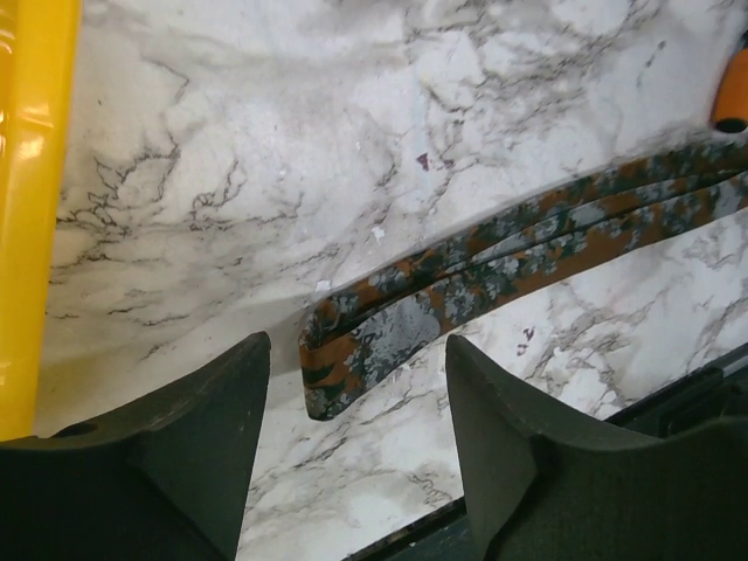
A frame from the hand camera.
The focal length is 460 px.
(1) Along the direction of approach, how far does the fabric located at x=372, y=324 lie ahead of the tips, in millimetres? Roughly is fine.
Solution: 36 mm
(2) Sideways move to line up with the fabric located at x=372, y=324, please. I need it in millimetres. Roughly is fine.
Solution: 4 mm right
